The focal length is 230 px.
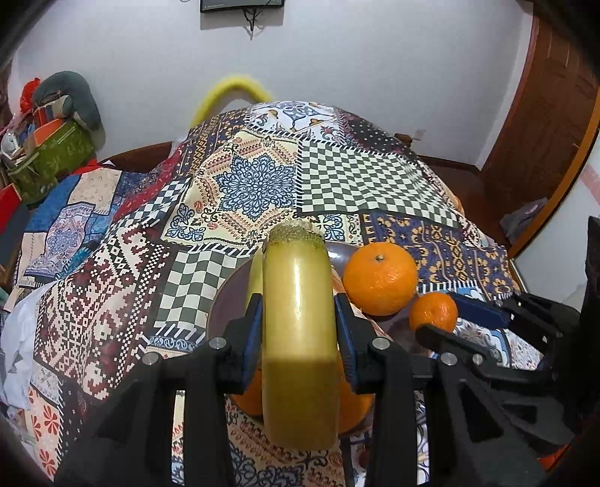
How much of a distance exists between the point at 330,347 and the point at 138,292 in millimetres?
192

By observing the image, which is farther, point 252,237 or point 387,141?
point 387,141

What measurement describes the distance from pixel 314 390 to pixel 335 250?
6.58 inches

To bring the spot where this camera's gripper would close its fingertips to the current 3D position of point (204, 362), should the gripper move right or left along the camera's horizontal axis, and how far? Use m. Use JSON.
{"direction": "left", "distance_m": 0.032}

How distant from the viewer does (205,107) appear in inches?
40.79

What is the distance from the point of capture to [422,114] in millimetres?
1274

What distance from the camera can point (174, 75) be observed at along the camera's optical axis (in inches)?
33.20

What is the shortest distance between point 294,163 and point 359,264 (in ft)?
0.817

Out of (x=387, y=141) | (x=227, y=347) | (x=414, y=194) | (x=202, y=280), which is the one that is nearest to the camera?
(x=227, y=347)

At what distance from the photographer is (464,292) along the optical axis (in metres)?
0.220

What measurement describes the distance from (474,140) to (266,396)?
2.295 m

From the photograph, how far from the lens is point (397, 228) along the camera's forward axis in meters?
0.276

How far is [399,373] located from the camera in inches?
2.37

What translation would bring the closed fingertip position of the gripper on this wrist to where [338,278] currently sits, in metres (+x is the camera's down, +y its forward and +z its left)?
(-0.002, 0.066, -0.033)

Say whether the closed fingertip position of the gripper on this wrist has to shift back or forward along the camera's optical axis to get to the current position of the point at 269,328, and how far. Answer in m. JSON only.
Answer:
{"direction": "back", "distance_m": 0.033}

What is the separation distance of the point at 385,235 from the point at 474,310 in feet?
0.483

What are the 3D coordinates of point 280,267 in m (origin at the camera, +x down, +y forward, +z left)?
(0.012, 0.107, 0.009)

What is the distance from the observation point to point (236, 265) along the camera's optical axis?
23.9 cm

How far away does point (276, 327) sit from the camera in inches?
3.76

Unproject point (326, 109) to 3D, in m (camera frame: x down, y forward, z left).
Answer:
(-0.312, 0.480, -0.062)

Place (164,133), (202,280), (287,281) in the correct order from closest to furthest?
(287,281) < (202,280) < (164,133)

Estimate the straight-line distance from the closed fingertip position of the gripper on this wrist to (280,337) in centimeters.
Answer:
3.9

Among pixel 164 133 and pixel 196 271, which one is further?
pixel 164 133

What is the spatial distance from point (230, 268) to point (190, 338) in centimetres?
8.9

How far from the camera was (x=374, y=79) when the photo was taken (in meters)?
1.070

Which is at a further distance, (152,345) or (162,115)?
(162,115)

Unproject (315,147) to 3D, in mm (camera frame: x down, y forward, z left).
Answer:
(-174, 401, -27)
